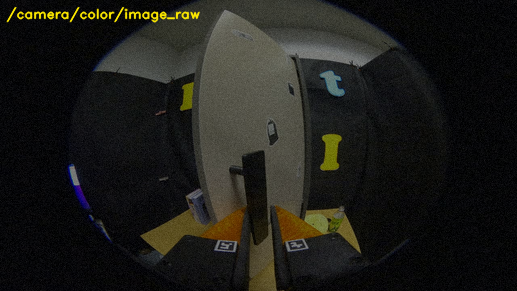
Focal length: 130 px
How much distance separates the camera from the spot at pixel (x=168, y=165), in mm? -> 962
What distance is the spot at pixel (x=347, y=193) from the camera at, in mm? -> 923
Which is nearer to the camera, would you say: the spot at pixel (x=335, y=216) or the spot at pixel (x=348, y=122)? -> spot at pixel (x=335, y=216)
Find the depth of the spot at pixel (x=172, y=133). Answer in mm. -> 941
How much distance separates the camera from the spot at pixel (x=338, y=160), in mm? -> 895
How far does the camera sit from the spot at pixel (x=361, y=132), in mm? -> 830
